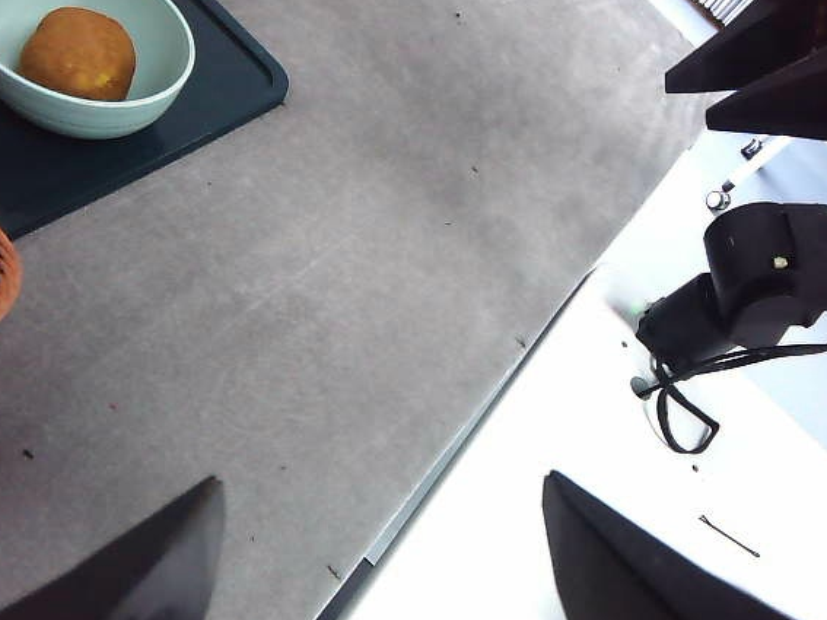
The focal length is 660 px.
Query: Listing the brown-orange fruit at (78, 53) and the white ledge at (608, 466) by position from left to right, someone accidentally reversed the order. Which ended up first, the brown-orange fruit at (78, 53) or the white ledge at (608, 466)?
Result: the white ledge
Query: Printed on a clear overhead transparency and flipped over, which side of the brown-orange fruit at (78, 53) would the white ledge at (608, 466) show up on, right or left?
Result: left
